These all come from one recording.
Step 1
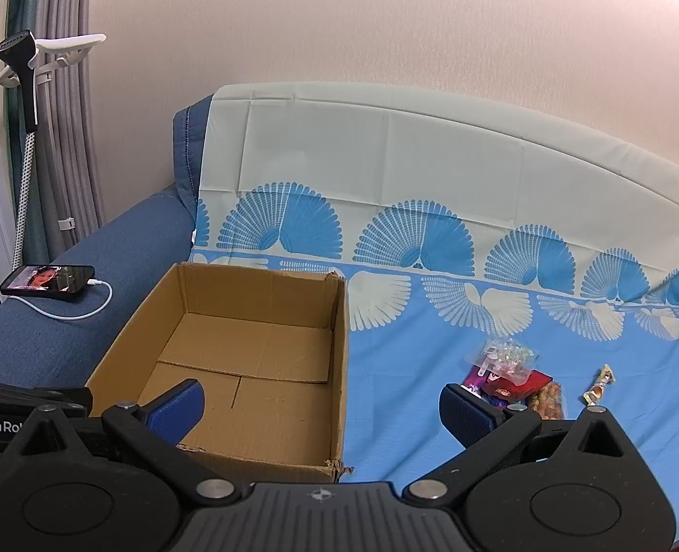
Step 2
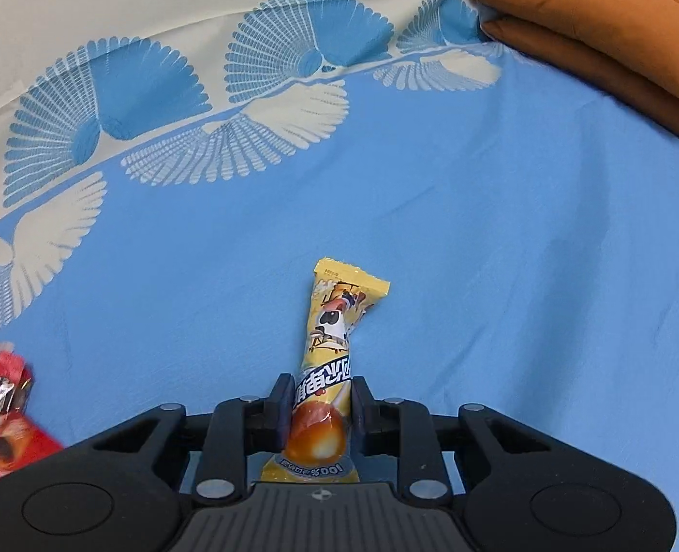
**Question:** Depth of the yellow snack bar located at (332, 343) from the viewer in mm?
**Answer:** approx. 139 mm

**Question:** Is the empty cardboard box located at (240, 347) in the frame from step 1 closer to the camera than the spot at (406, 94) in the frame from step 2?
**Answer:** no

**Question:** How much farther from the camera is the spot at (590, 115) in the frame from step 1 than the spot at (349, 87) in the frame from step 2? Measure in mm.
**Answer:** 399 mm

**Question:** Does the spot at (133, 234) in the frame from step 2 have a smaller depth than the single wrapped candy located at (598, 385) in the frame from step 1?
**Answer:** yes

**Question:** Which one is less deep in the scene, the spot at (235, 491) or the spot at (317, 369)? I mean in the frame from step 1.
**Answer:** the spot at (235, 491)

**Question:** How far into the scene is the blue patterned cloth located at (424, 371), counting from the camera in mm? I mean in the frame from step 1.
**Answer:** approx. 570 mm

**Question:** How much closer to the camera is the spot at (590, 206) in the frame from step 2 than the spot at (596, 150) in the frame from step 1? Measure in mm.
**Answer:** 492 mm

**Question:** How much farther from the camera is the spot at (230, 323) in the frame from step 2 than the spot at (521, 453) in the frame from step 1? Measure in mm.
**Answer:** 121 mm

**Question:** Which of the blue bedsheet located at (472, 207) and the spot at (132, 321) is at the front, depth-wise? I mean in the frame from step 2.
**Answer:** the spot at (132, 321)

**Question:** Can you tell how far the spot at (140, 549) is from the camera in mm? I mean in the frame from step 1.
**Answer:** approx. 35 mm

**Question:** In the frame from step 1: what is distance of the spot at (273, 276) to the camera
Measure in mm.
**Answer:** approx. 572 mm

